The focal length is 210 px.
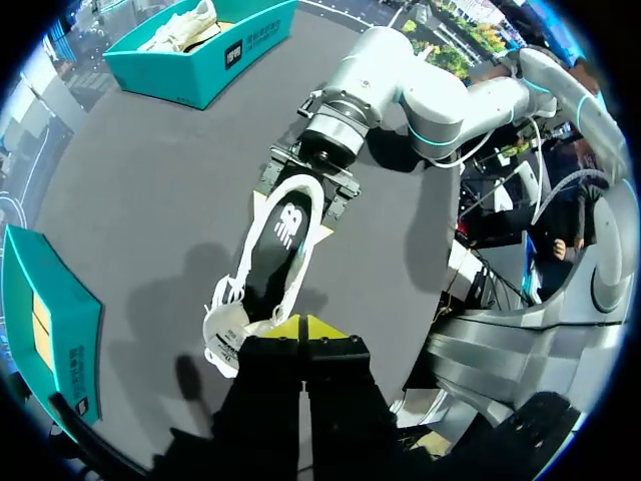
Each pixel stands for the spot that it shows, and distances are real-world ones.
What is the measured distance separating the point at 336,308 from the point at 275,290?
0.111 meters

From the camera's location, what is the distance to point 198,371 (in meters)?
0.259

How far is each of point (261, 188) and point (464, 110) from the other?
314mm

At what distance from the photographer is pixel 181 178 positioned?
290 millimetres

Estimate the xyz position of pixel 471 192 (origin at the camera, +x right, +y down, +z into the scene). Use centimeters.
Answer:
(150.8, -44.9, 158.1)

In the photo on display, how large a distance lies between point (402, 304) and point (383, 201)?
200mm

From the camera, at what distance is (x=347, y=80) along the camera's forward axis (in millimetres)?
218

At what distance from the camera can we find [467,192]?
159.7 cm

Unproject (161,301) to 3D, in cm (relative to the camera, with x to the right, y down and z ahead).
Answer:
(-23.8, 9.6, 26.0)

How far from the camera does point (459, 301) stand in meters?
0.707

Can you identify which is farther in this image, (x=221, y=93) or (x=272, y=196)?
(x=221, y=93)

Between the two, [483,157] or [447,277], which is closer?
[447,277]

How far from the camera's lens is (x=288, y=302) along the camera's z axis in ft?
0.766

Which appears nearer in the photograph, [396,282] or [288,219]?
[288,219]

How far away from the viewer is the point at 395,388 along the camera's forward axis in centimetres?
34.7

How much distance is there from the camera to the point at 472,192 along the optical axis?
1.586 metres

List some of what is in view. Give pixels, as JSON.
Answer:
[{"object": "shoe", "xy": [231, 323]}]

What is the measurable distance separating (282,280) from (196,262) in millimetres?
136
